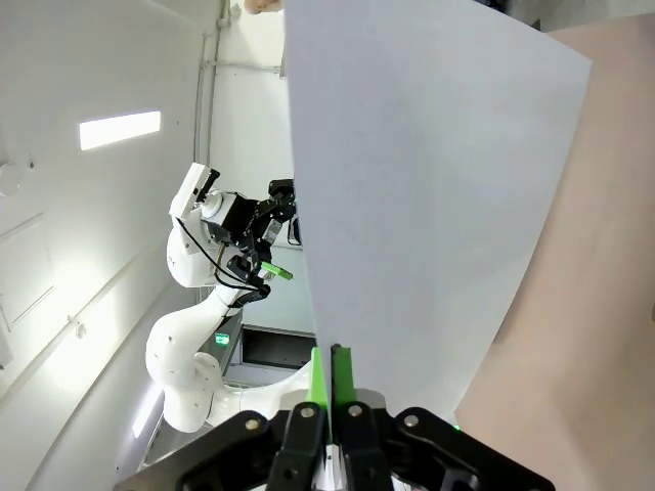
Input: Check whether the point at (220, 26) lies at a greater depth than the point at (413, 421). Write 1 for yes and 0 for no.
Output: 1
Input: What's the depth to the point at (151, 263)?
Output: Depth: 3.26 meters.
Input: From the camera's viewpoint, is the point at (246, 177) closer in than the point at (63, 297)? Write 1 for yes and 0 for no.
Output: 0
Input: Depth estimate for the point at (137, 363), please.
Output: About 2.98 meters from the camera.
